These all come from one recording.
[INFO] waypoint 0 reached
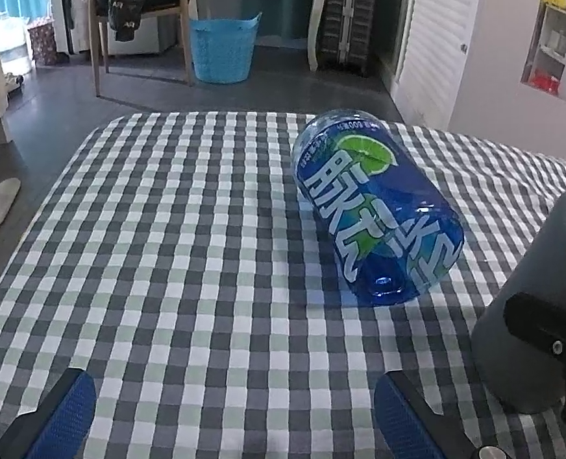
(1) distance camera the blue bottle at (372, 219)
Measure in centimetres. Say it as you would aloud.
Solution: eighteen centimetres
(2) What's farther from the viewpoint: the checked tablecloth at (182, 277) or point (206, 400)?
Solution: the checked tablecloth at (182, 277)
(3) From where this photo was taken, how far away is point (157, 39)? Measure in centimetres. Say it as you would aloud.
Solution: two hundred eleven centimetres
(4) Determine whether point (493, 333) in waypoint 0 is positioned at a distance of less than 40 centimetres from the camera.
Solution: yes
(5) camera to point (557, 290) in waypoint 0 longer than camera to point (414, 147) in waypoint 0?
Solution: no
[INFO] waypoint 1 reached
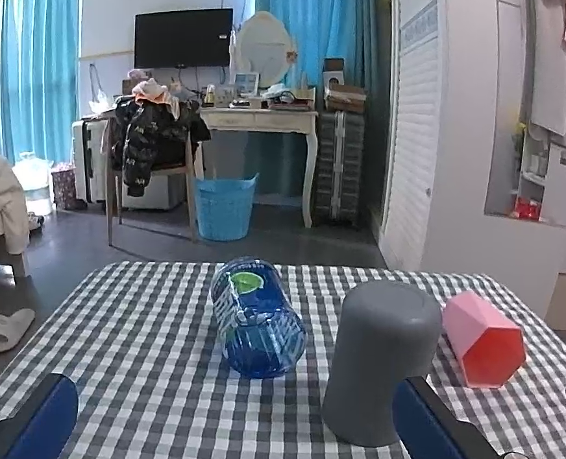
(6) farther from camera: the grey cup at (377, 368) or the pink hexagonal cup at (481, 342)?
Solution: the pink hexagonal cup
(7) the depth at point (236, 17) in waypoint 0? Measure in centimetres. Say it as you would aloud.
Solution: two hundred thirty-two centimetres
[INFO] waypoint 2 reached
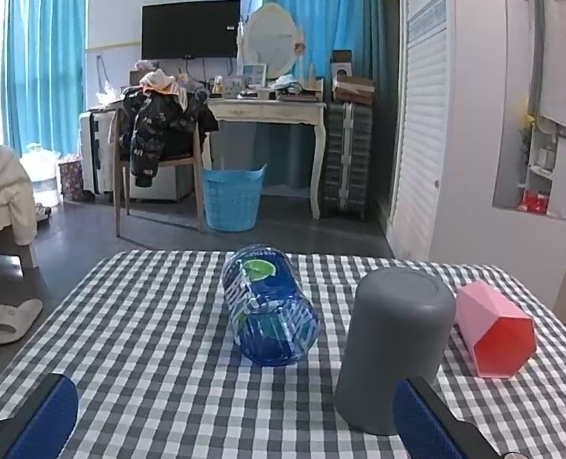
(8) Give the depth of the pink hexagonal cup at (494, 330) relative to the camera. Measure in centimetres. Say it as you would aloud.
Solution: twenty-nine centimetres
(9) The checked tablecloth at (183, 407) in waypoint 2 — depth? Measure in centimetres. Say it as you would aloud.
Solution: twenty-six centimetres
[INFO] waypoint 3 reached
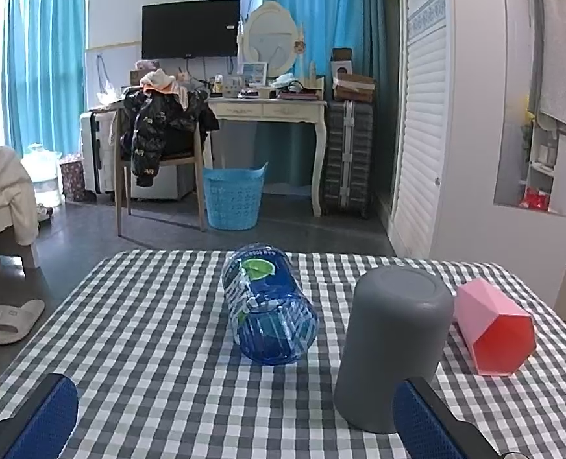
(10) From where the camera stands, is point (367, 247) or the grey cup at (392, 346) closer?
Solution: the grey cup at (392, 346)
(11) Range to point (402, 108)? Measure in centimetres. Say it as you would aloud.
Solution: one hundred ninety-two centimetres
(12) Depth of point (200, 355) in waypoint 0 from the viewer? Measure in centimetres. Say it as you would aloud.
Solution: seventeen centimetres
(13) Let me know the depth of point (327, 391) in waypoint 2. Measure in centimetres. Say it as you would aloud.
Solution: twenty-eight centimetres
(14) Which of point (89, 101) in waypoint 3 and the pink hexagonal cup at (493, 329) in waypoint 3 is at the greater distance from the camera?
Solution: point (89, 101) in waypoint 3
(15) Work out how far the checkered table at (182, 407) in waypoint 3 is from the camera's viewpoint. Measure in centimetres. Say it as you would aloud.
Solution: twenty-six centimetres
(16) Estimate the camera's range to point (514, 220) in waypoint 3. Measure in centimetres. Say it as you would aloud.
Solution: one hundred twenty-two centimetres
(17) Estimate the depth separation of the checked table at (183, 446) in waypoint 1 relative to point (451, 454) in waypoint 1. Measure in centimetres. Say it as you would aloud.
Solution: sixteen centimetres
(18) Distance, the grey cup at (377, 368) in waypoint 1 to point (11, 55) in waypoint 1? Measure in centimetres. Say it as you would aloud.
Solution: three hundred eighty-seven centimetres
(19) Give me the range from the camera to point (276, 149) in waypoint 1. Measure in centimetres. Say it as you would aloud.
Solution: two hundred seventy centimetres
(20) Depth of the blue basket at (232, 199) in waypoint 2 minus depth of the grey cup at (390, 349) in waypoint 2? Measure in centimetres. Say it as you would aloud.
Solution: one hundred eighty-five centimetres
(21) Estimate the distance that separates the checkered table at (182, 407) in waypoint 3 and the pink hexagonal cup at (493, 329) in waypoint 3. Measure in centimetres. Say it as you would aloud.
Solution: twenty-six centimetres
